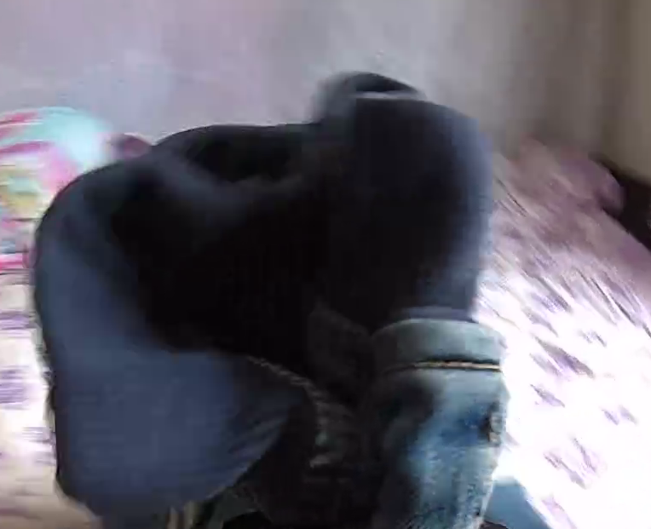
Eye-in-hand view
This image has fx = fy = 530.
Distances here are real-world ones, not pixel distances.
What distance separates pixel (505, 512) from pixel (455, 87)? Roughly is fine.
0.85 m
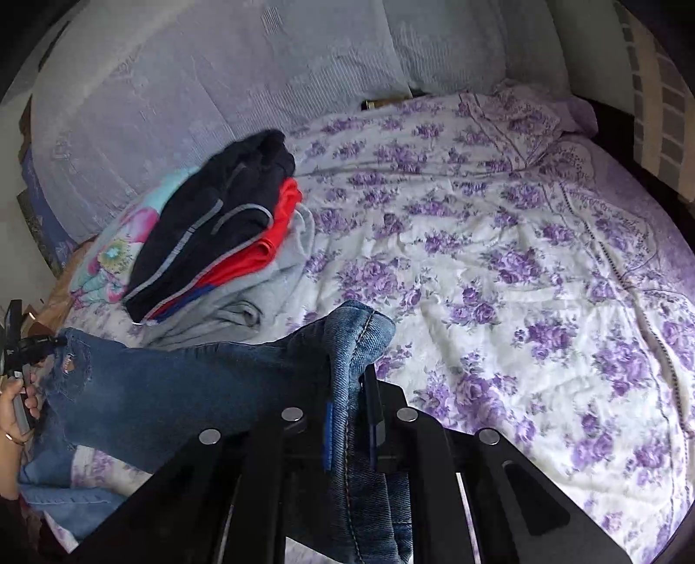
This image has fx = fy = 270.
What distance separates pixel (278, 139) from pixel (570, 307)? Roughly is fine.
0.32 m
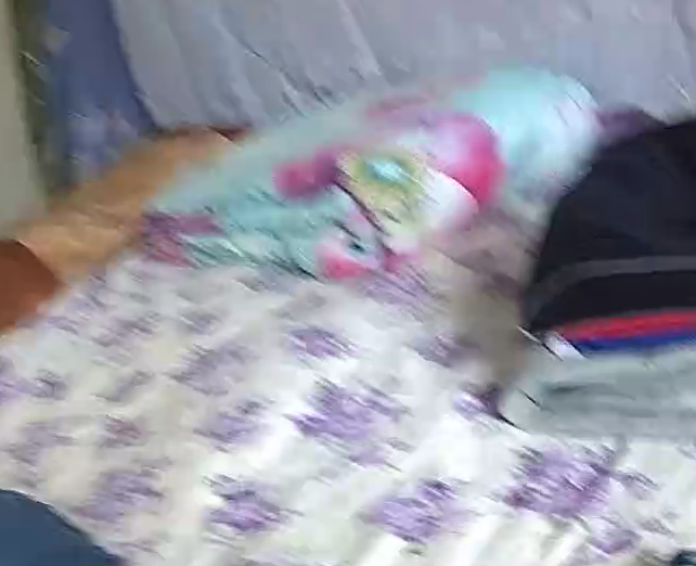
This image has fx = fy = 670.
What distance separates pixel (565, 219) from pixel (467, 468)? Roughly is fine.
0.17 m
